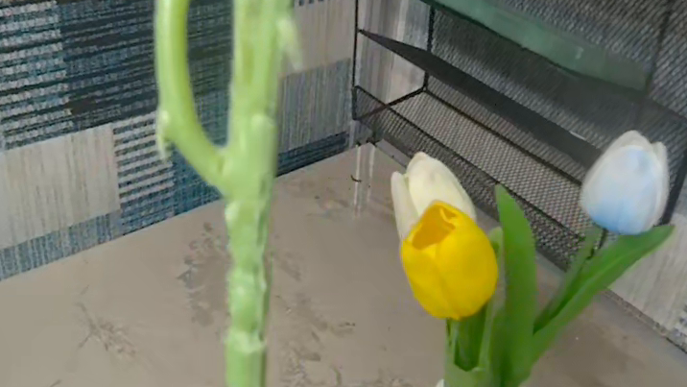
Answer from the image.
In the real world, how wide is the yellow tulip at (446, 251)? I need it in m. About 0.039 m, judging by the image.
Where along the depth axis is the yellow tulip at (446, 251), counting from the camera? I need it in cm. Its depth is about 22.5 cm.
